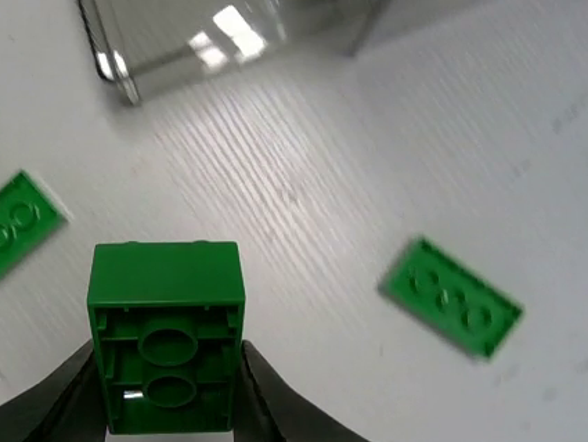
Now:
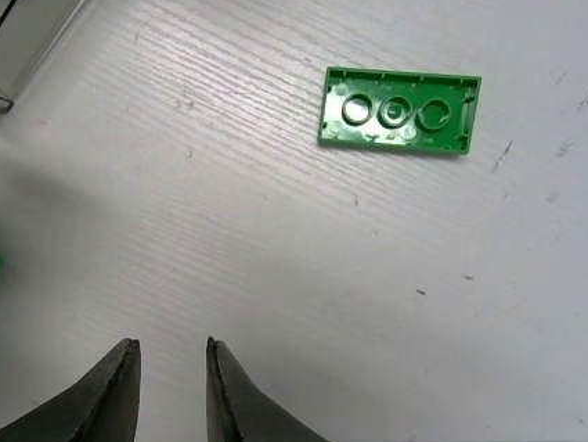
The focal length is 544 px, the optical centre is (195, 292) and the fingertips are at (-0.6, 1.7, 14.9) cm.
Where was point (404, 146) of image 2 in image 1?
[443, 328]
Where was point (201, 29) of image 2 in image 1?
[334, 142]
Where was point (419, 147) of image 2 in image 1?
[455, 337]
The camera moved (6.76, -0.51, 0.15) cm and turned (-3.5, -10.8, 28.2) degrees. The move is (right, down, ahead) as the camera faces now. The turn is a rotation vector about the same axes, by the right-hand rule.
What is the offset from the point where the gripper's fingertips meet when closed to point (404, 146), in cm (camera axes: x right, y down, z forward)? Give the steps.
Same point in image 1: (443, 328)
Lens distortion: small
Corrected for the turn = (443, 328) rotated by (3.5, 10.8, -28.2) degrees = (555, 136)
Disparity in x = 555 - 404 = 151 px
Pixels from centre = 555 - 195 = 360 px
Depth = (focal length × move right - pixels from centre × move ahead) / disparity = (544 × 6.76 - 360 × 0.15) / 151 = (3677.44 - 54) / 151 = 3623.44 / 151 = 24.0 cm
Right of the camera = (x - centre x) × depth / focal length = (404 - 195) × 24.0 / 544 = 9.2 cm
Down from the camera = (y - centre y) × depth / focal length = (146 - 292) × 24.0 / 544 = -6.4 cm
Offset = (right, down, depth) - fingertips = (9.2, -6.4, 24.0) - (-0.6, 1.7, 14.9) = (9.8, -8.1, 9.1) cm
Would the fingertips close on that exact spot? no
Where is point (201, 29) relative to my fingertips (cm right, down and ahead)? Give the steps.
Same point in image 1: (334, 142)
Lens distortion: small
Corrected for the turn = (334, 142) rotated by (3.5, 10.8, -28.2) degrees = (345, 19)
Disparity in x = 345 - 201 = 144 px
Pixels from centre = 345 - 195 = 150 px
Depth = (focal length × move right - pixels from centre × move ahead) / disparity = (544 × 6.76 - 150 × 0.15) / 144 = (3677.44 - 22.5) / 144 = 3654.94 / 144 = 25.4 cm
Right of the camera = (x - centre x) × depth / focal length = (201 - 195) × 25.4 / 544 = 0.3 cm
Down from the camera = (y - centre y) × depth / focal length = (29 - 292) × 25.4 / 544 = -12.3 cm
Offset = (right, down, depth) - fingertips = (0.3, -12.3, 25.4) - (-0.6, 1.7, 14.9) = (0.9, -14.0, 10.5) cm
Would the fingertips close on that exact spot? no
